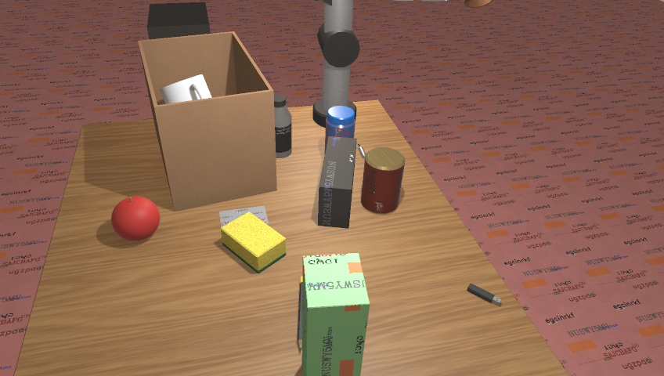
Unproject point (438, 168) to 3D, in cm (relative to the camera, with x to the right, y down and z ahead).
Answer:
(54.3, -10.1, 251.5)

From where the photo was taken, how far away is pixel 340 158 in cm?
93.2

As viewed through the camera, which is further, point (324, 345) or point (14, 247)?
point (14, 247)

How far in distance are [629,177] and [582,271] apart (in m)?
0.838

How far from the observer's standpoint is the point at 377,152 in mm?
921

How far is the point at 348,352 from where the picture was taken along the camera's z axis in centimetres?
55.4

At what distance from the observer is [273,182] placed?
97.9 cm

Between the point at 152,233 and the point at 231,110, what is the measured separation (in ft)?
0.826

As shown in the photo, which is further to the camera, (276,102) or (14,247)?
(14,247)

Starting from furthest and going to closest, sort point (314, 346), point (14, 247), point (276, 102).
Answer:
point (14, 247), point (276, 102), point (314, 346)

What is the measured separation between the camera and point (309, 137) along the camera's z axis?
116.1cm

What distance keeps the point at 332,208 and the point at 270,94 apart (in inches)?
9.02

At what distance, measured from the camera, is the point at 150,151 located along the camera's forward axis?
1088 mm

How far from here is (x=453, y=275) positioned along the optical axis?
2.727ft

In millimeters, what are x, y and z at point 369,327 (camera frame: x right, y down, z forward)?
(56, 208, 741)

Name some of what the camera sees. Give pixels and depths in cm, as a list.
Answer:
- can [382,179]: 89.6 cm
- box [337,182]: 87.1 cm
- sponge [254,242]: 81.6 cm

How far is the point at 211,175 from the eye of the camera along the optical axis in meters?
0.916

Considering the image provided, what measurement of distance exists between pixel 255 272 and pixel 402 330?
0.842 ft
